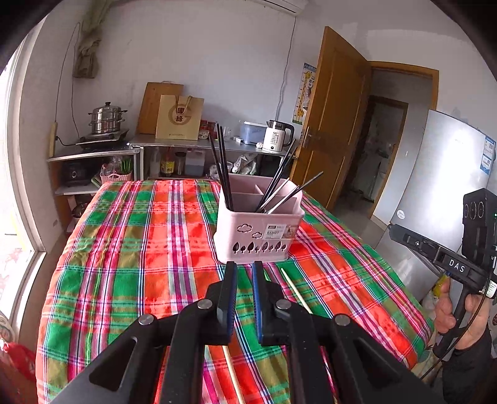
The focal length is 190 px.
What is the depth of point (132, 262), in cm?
28.6
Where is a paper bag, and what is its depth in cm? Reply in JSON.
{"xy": [180, 112], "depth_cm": 111.3}
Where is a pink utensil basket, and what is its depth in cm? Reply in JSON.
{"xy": [245, 236], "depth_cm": 32.8}
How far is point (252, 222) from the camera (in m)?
0.313
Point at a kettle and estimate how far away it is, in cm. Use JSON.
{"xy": [276, 129], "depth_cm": 124.7}
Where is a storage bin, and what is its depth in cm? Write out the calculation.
Pixel: (195, 157)
Edge pixels: (185, 162), (204, 163)
Size in pixels = √((204 - 185)² + (163 - 162)²) = 19 px
Real size ≈ 15.5 cm
Depth = focal length · real size / size in pixels = 190 · 15.5 / 19 = 155.0 cm
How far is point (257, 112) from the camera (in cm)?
155.1
